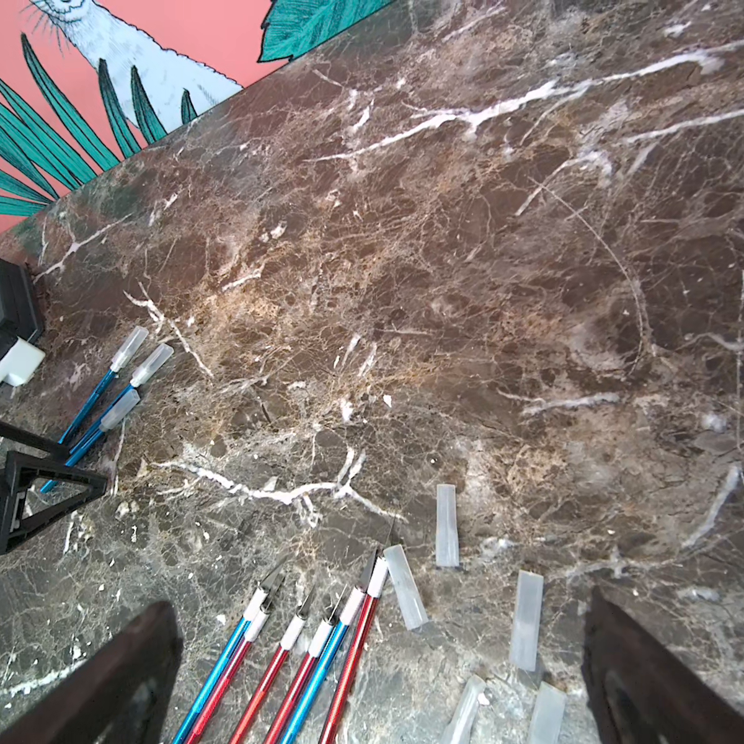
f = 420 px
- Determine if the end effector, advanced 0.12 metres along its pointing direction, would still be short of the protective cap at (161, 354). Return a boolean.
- True
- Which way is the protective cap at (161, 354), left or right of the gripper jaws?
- Left.
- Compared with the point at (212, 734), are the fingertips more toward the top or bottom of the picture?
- Top.
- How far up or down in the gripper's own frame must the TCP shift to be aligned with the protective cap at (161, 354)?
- 0.057 metres down.
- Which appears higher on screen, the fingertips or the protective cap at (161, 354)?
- The protective cap at (161, 354).
